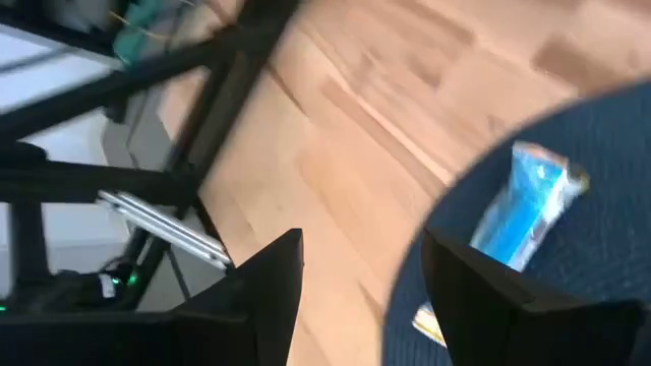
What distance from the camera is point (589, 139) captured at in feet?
0.577

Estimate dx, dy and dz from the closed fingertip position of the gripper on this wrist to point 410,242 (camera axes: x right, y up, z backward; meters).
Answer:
(0.048, -0.024, -0.131)

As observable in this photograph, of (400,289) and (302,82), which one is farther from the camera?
(302,82)

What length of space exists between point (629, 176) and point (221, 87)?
0.369 m

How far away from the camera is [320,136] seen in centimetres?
30.1

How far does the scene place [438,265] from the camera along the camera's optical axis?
3.47 inches

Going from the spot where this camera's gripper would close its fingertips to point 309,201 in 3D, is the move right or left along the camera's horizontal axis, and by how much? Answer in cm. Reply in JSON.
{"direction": "left", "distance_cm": 3.0}

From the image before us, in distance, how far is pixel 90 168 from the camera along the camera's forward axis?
1.105 ft

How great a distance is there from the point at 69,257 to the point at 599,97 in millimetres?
3117

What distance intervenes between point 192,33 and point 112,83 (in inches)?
8.75

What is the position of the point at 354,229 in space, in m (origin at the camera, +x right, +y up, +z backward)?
(0.019, -0.037, -0.271)

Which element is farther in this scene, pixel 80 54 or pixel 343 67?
pixel 80 54

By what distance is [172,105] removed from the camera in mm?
482

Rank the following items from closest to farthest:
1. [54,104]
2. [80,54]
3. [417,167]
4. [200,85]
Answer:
[417,167]
[54,104]
[200,85]
[80,54]

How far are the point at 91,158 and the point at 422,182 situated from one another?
3435 millimetres

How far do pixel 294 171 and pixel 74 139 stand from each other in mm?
3308

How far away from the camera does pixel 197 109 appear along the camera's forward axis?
1.330 ft

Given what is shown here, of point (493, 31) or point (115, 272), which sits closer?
point (493, 31)

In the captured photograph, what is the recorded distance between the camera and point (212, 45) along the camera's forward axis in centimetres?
31.2

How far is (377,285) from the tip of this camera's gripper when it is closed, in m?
0.159

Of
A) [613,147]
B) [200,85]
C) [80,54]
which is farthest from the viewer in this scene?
[80,54]

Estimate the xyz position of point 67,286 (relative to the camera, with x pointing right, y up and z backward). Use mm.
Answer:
(-369, -142, -456)

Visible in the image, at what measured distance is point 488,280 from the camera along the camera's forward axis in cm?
6.7

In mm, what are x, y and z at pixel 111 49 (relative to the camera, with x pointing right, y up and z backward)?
(-1965, 1211, -2910)

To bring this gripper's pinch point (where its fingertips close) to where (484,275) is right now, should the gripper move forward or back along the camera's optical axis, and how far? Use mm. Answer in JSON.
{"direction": "back", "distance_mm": 39}

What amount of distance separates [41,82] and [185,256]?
3.063 meters

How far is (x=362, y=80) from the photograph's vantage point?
10.85 inches
